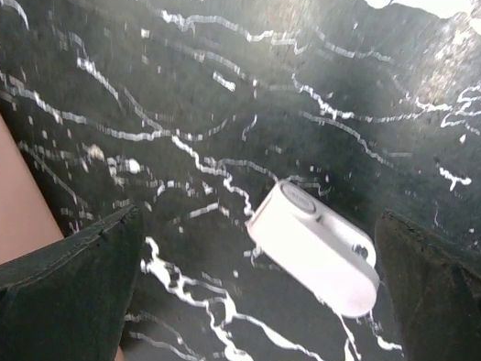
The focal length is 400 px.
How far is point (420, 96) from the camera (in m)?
0.182
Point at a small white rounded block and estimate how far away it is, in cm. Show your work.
Pixel: (314, 247)
Endpoints: (262, 202), (377, 295)
Size in the image = √((377 − 262)² + (295 − 202)²) = 148 px
Real size ≈ 6.4 cm
Distance = focal length × real size / size in the image = 400 × 6.4 / 148 = 17.3 cm
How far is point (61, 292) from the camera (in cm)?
8.8
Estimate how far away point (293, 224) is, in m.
0.175
